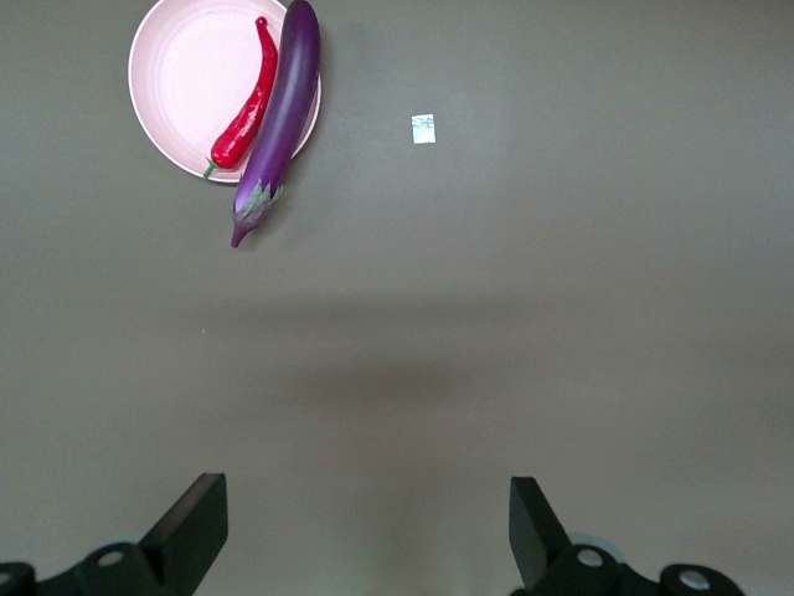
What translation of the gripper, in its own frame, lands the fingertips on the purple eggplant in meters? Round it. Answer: 0.10 to the left; 0.23 up; 0.32 forward
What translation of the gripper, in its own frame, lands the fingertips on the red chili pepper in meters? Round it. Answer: 0.16 to the left; 0.20 up; 0.35 forward
